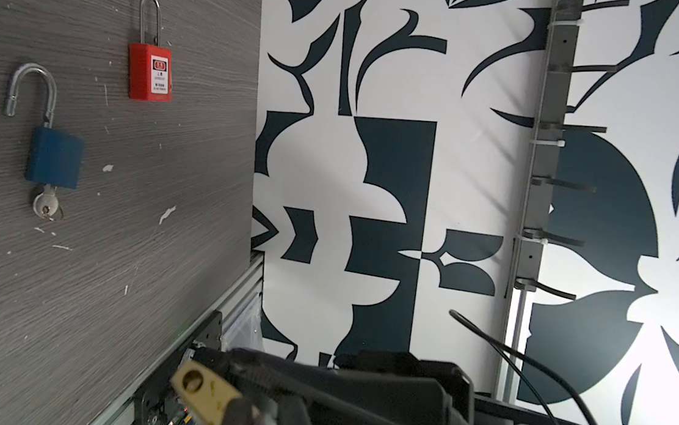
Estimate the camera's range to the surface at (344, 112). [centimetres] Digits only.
72.3
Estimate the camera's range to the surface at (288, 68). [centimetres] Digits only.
71.8
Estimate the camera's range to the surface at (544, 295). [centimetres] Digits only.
73.9
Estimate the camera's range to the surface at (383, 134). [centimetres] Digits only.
72.2
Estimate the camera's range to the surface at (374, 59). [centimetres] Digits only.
70.0
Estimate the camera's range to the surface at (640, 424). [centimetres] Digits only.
76.2
